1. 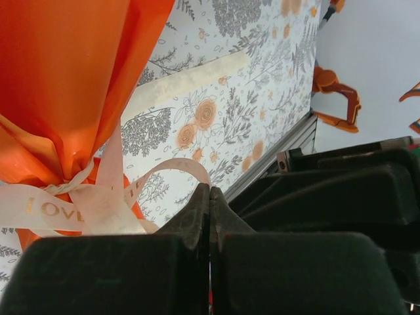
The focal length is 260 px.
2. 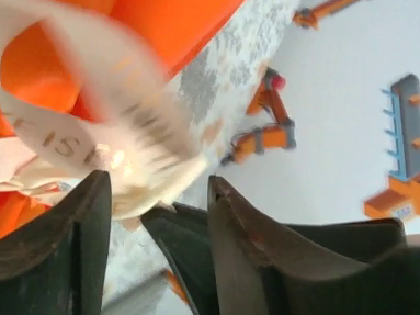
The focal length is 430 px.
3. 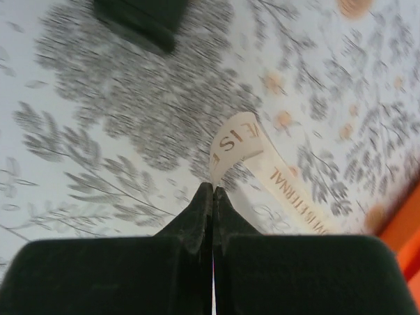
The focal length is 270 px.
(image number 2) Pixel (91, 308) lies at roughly 10.6 centimeters from the camera.
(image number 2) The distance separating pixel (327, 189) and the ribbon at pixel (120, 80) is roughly 66.8 centimeters.
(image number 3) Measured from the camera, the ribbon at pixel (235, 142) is 18.4 centimeters away.
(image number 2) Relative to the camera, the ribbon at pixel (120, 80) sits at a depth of 14.8 centimeters.
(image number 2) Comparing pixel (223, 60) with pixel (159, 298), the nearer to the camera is pixel (223, 60).
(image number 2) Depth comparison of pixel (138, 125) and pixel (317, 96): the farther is pixel (317, 96).
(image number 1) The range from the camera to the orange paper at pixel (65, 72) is 14.4 centimeters.
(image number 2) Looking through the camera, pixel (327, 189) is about 77.0 centimeters away.
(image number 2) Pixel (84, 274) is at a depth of 9.4 centimeters.
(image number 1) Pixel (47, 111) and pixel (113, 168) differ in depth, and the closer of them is pixel (47, 111).
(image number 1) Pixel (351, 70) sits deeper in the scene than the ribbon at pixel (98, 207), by 43.9 centimeters.
